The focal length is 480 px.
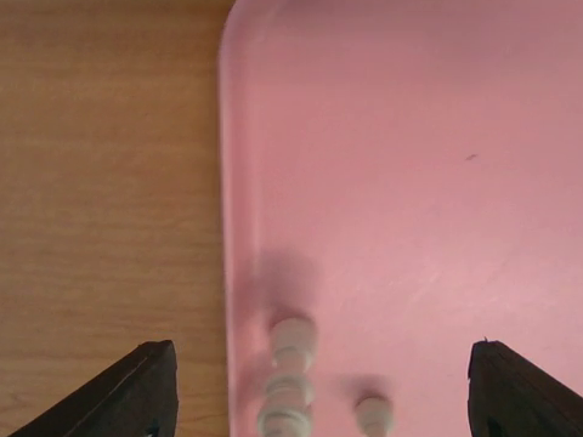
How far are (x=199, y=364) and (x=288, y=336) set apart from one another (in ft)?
0.13

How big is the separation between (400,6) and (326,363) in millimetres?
132

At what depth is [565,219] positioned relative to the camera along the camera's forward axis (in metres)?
0.16

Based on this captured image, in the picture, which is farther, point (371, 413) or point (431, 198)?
point (371, 413)

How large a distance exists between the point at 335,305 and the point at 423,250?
0.04 meters

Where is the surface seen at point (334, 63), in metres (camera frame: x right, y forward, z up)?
(0.013, 0.144, 0.048)

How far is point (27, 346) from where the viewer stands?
20.0 centimetres

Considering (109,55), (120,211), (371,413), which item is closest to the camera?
(109,55)

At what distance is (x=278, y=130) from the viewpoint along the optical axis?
154 mm

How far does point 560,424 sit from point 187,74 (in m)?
0.14

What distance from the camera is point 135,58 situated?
5.95 inches

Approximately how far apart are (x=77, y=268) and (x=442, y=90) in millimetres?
146

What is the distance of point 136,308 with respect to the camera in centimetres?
18.8

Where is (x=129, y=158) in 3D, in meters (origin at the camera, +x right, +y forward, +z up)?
(-0.055, 0.164, 0.021)

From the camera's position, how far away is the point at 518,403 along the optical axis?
71mm

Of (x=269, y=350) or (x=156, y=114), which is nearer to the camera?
(x=156, y=114)

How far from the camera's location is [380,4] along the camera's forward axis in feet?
0.45

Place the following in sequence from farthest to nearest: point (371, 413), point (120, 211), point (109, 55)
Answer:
point (371, 413) > point (120, 211) > point (109, 55)

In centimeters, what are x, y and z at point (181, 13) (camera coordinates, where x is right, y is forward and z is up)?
(-3.3, 14.4, 6.2)

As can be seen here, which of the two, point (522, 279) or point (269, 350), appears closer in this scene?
point (522, 279)

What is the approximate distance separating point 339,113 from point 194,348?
0.11m

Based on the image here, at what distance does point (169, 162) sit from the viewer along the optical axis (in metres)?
0.16

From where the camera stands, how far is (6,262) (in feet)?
0.61
